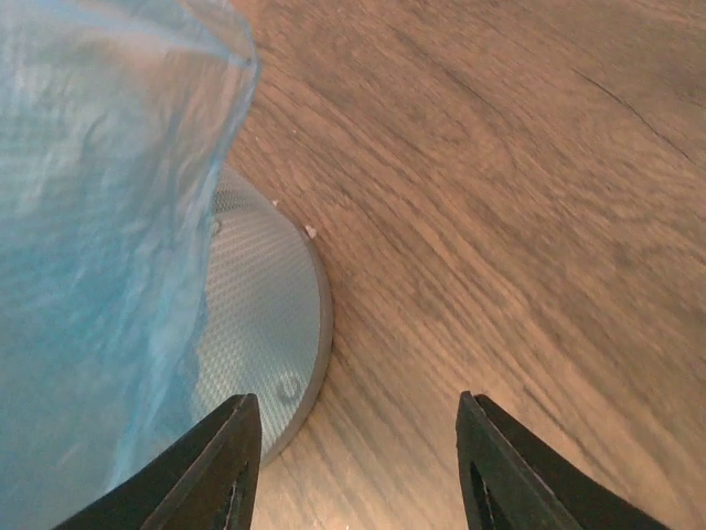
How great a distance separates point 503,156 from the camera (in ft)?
0.788

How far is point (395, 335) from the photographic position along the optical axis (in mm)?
233

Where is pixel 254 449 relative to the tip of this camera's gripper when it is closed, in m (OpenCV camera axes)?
(-0.022, 0.005, -0.003)

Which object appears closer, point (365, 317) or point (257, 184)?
point (365, 317)

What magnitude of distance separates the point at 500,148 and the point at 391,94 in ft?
0.277

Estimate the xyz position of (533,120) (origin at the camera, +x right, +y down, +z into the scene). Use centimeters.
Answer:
(10.2, -8.1, 24.0)

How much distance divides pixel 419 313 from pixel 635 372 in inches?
3.98

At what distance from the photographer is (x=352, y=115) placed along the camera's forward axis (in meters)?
0.289

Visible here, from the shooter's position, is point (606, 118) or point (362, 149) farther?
point (362, 149)

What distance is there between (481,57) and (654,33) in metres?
0.090

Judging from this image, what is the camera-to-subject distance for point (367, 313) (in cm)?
24.3

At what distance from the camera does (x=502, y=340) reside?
0.212 metres

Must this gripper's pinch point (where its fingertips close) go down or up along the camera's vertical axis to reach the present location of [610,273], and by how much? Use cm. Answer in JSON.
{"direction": "up", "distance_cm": 3.0}

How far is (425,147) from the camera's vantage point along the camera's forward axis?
0.854 ft

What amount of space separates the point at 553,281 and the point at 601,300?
0.075ft

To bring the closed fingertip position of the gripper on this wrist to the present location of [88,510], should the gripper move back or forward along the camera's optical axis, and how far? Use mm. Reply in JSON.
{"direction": "back", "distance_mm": 43}

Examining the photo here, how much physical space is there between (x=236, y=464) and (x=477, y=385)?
0.516 feet

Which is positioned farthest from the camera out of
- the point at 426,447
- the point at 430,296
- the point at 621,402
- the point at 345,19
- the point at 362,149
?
the point at 345,19

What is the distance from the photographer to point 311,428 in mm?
235

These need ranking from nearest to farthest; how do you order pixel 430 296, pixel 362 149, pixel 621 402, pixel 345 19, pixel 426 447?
1. pixel 621 402
2. pixel 426 447
3. pixel 430 296
4. pixel 362 149
5. pixel 345 19

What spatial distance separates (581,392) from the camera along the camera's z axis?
0.632 ft

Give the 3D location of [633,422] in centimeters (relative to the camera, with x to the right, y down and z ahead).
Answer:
(12.1, 6.7, 18.2)

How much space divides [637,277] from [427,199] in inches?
4.40

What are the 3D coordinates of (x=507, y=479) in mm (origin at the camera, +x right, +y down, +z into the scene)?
(24, 33, 66)

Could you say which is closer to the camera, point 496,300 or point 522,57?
point 496,300

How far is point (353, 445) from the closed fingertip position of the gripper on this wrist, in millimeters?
142

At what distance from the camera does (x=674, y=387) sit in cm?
18.0
